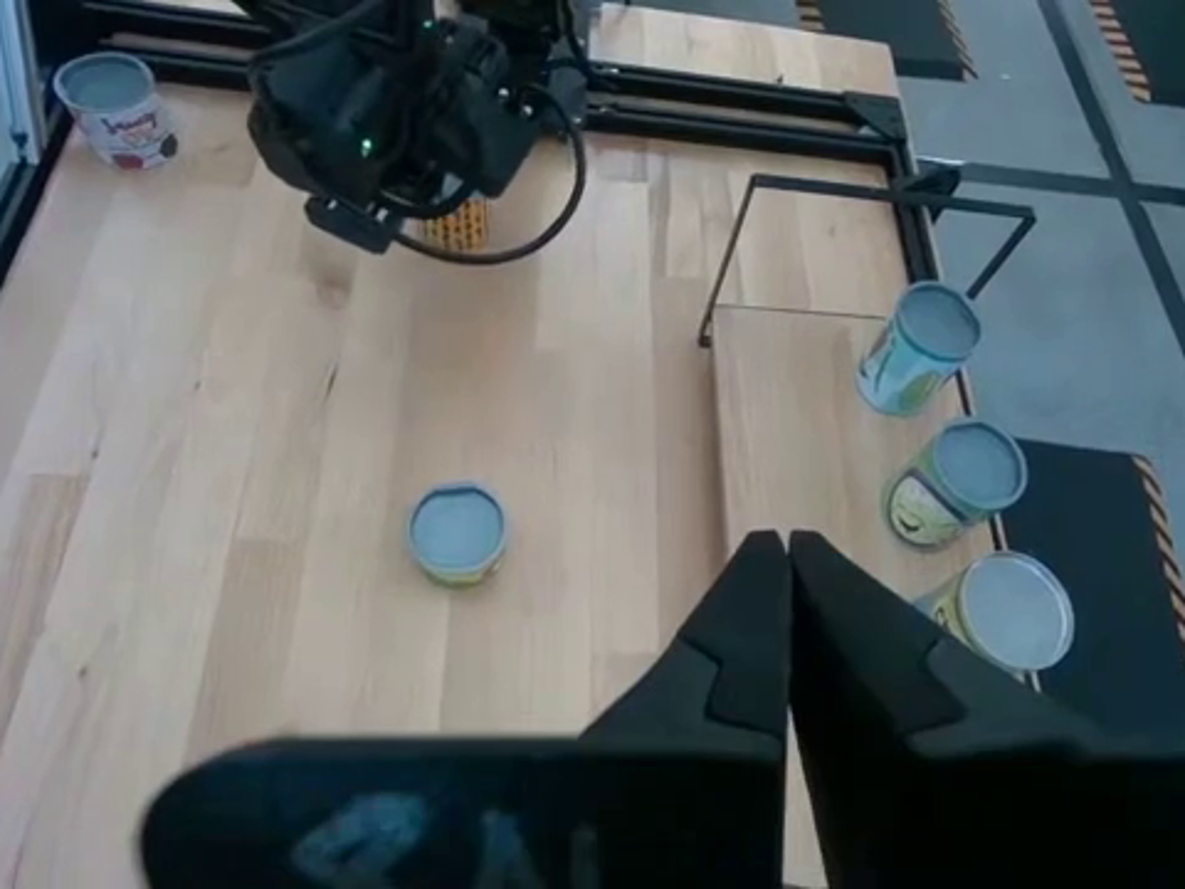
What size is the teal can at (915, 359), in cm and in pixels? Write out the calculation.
True size ≈ 10.0 cm
Endpoints: (883, 411), (956, 293)
Apparent size = √((956 − 883)² + (411 − 293)²) = 139 px
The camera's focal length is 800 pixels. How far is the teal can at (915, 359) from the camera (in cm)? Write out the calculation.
Depth = focal length × true size ÷ apparent size = 800 × 10.0 ÷ 139 = 57.6 cm
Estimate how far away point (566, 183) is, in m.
0.72
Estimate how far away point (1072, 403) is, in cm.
185.0
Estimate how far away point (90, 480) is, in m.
0.52
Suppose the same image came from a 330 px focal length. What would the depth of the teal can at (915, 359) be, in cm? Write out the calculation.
Depth = focal length × true size ÷ apparent size = 330 × 10.0 ÷ 139 = 23.7 cm
